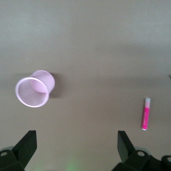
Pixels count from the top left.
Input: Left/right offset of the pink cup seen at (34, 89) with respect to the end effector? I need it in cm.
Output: Estimate: 16.5cm to the left.
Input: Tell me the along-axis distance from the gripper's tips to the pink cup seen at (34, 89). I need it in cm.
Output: About 31.0cm along the axis.
